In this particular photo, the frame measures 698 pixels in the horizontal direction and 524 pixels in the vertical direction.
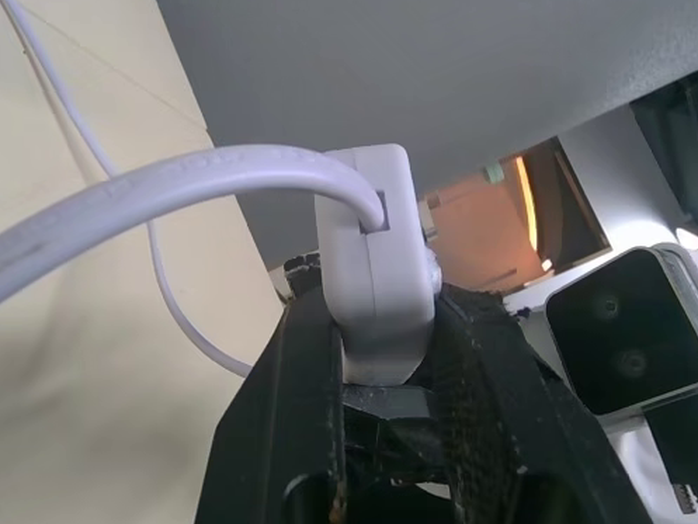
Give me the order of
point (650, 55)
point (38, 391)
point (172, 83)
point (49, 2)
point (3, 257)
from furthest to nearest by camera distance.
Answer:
1. point (650, 55)
2. point (172, 83)
3. point (49, 2)
4. point (38, 391)
5. point (3, 257)

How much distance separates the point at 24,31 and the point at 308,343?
32.3 cm

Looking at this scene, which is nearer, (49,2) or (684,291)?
(684,291)

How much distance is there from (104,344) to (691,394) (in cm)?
23.3

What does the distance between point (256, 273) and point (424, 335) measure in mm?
481

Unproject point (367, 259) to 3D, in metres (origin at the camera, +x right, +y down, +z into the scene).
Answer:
(0.003, 0.000, 0.082)

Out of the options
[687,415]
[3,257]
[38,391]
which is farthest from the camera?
[38,391]

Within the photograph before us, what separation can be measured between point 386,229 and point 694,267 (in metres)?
0.11

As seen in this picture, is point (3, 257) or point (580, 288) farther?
point (580, 288)

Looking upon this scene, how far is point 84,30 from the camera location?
383 mm

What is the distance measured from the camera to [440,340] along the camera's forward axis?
8.5 cm

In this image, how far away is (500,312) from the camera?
0.08 m

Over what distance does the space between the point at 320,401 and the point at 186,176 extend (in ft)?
0.10

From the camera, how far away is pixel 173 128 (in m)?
0.49

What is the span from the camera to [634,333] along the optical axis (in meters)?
0.15

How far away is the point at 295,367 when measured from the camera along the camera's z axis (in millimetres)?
71

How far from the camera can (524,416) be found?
2.53 inches

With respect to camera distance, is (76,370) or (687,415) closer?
(687,415)

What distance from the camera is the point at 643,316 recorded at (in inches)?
5.86

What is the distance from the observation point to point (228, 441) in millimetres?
64

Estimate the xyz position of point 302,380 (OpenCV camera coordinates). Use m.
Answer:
(-0.006, 0.015, 0.069)

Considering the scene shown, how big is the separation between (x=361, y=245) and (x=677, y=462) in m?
0.12

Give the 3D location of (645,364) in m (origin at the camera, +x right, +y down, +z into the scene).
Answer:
(0.078, 0.027, 0.147)
